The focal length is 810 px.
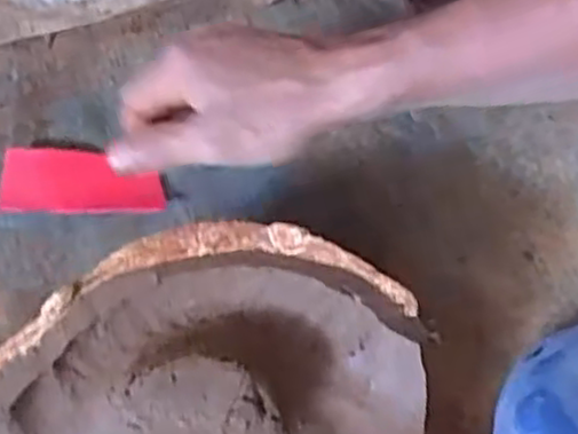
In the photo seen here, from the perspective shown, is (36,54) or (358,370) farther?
(36,54)

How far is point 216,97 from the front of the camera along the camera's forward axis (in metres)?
0.417

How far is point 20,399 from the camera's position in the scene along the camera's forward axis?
42.7cm

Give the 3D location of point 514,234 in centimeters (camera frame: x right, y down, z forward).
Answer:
(15.1, 1.2, 54.5)

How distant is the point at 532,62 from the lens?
403 mm

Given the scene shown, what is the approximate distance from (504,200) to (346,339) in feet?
0.579

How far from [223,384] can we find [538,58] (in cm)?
22.6

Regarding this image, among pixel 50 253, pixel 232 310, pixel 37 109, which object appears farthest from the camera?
pixel 37 109

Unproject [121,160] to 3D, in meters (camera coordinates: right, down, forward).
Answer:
(-0.092, -0.031, 0.446)

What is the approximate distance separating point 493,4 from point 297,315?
0.195 meters

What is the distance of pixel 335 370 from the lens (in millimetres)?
448

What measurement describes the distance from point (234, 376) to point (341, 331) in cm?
6.8

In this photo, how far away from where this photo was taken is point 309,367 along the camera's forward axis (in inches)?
17.64

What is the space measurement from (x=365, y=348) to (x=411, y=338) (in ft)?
0.087

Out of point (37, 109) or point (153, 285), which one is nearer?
point (153, 285)

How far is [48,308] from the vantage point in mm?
443

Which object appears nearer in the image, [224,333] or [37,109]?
[224,333]

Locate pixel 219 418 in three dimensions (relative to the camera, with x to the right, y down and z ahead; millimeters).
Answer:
(-35, 102, 408)

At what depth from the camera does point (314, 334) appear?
455mm

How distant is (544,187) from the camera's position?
565 millimetres

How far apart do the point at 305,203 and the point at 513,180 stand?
0.147 metres

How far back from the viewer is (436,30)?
1.327ft

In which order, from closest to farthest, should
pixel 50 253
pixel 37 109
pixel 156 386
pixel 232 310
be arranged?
pixel 156 386
pixel 232 310
pixel 50 253
pixel 37 109
